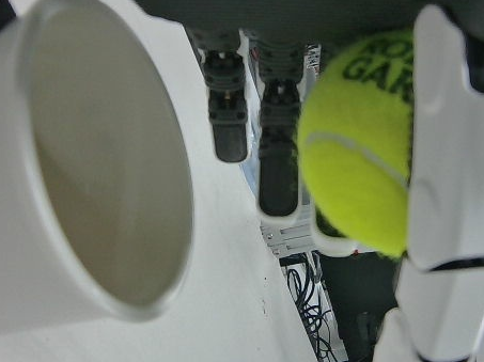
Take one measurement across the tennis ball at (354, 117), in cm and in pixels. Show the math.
True size ≈ 4.1 cm
Edges: (350, 236), (358, 41)
Apparent size = √((358 − 350)² + (236 − 41)²) = 195 px
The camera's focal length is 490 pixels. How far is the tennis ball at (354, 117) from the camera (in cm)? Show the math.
Depth = focal length × true size ÷ apparent size = 490 × 4.1 ÷ 195 = 10.3 cm
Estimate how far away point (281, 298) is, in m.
0.74
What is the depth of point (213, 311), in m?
0.45
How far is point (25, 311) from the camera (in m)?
0.12
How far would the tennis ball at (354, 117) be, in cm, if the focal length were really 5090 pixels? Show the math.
Depth = focal length × true size ÷ apparent size = 5090 × 4.1 ÷ 195 = 107.0 cm
